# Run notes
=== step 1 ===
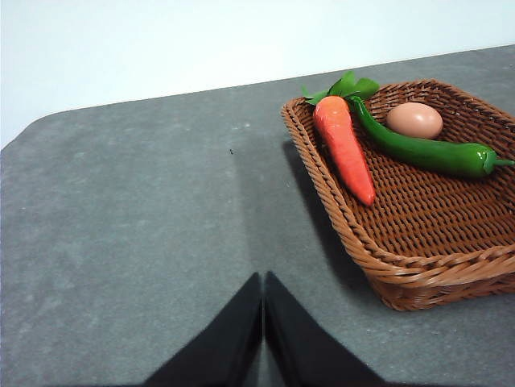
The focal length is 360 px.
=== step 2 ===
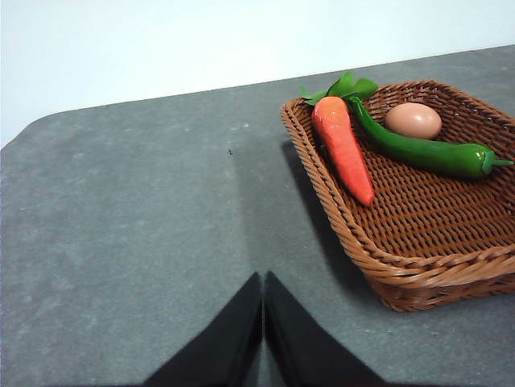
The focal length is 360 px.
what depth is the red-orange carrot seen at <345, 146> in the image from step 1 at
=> Roughly 14.0 inches.
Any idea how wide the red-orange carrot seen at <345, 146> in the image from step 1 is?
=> The red-orange carrot seen at <345, 146> in the image from step 1: about 1.1 inches.
